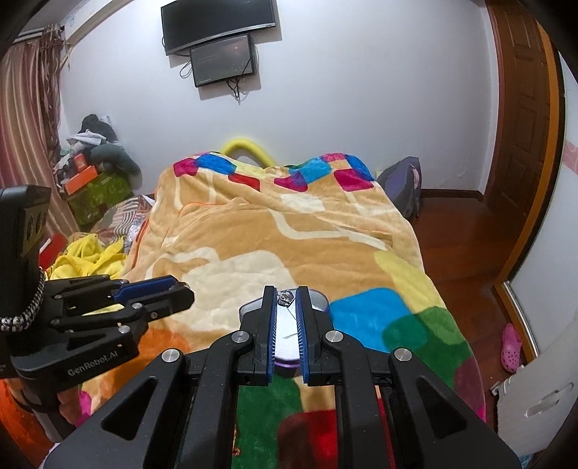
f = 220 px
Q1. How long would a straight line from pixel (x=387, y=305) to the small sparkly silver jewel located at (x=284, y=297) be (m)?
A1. Roughly 0.151 m in a straight line.

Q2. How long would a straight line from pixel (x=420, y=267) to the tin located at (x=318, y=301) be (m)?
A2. Roughly 0.344 m in a straight line.

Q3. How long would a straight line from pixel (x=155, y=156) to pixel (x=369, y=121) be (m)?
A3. Roughly 1.575 m in a straight line.

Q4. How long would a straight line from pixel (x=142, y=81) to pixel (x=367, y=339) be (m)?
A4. Roughly 1.884 m in a straight line.

